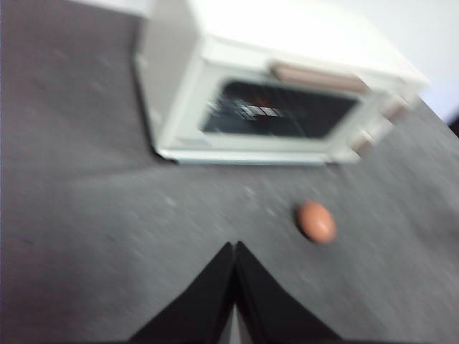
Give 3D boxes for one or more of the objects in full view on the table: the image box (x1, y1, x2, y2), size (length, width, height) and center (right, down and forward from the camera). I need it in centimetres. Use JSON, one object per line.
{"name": "orange egg-shaped object", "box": [298, 201, 336, 244], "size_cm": [6.2, 4.1, 2.7], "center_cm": [12.2, 7.5, 46.5]}

